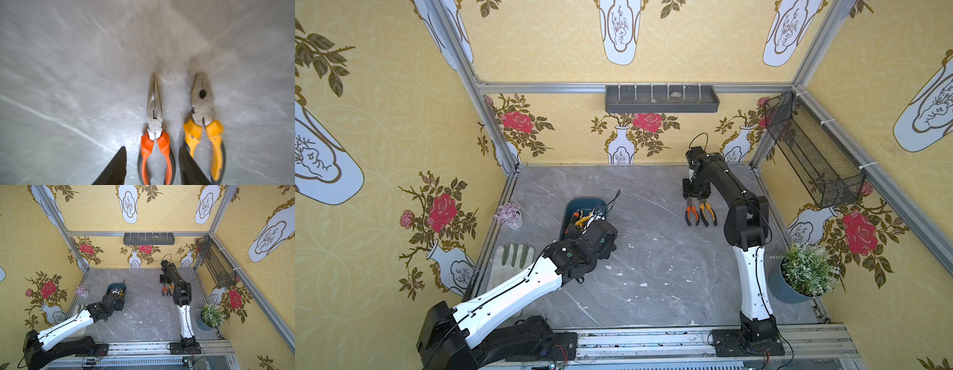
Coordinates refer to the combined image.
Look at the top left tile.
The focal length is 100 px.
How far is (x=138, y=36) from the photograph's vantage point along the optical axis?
113mm

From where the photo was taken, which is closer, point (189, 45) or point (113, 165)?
point (113, 165)

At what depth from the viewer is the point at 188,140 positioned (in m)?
0.125

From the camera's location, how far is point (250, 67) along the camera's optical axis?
0.121 m

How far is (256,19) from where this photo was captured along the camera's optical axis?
10.9 centimetres

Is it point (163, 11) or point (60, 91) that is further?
point (60, 91)

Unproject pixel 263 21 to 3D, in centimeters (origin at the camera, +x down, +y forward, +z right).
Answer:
(-7.0, 10.9, 11.9)

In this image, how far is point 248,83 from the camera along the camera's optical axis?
0.412 feet

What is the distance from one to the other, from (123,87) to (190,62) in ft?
0.273

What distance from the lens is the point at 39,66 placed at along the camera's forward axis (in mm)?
121

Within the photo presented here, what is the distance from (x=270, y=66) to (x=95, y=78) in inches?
8.13

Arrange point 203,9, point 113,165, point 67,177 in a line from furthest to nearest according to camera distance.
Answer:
point 67,177, point 203,9, point 113,165

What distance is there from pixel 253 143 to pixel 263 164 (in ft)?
0.146

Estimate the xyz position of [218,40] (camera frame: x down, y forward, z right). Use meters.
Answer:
(-0.054, 0.114, 0.074)

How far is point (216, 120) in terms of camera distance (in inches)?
4.74

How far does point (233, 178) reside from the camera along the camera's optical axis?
0.164m

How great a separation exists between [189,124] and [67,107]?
156 mm

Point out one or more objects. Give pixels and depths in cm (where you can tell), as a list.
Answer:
- yellow-handled pliers (202, 112): 11.7 cm
- orange-handled needle-nose pliers (154, 128)
